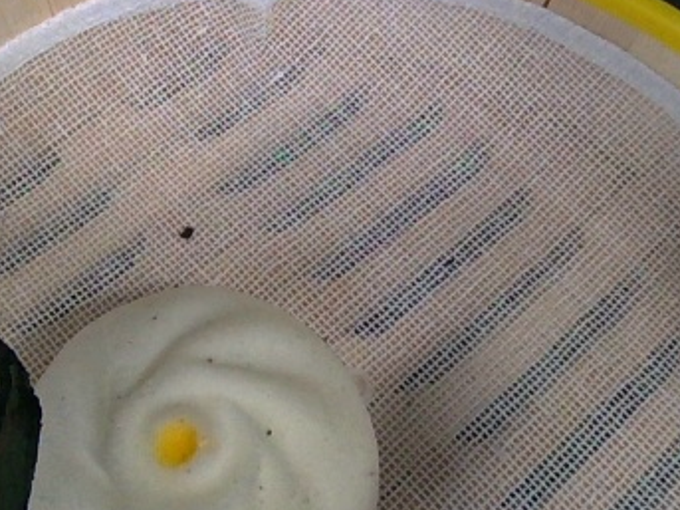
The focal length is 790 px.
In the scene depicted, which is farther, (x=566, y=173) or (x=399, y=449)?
(x=566, y=173)

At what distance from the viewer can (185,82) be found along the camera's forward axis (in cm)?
16.4

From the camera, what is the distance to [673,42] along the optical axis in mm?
145

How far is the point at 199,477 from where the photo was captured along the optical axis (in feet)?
0.353

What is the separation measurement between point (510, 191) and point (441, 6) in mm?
41

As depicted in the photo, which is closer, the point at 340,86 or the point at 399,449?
the point at 399,449

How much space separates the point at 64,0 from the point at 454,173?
85 millimetres

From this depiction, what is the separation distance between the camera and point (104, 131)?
15.9cm

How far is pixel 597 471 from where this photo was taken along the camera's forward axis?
145 millimetres

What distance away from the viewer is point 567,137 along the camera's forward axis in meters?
0.168

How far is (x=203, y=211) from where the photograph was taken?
0.159 m

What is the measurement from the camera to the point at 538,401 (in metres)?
0.149

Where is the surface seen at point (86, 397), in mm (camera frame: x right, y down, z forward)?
(-37, 21, 114)

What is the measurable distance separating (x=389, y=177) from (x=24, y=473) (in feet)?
0.322

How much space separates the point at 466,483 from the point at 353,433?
0.033m

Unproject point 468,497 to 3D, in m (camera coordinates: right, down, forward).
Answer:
(0.022, 0.042, 0.140)

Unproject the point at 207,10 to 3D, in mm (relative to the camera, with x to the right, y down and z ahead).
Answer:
(-27, -50, 159)

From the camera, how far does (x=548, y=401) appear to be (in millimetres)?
149

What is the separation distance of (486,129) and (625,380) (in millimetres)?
57

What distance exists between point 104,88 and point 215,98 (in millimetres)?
23

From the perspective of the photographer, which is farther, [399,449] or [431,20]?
[431,20]
